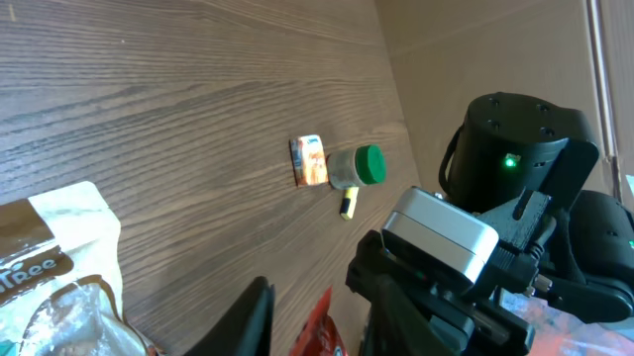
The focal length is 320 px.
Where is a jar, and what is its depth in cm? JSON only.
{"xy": [358, 169], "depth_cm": 51.5}
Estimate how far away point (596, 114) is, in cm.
69.5
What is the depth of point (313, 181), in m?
0.48
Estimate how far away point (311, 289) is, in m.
0.48
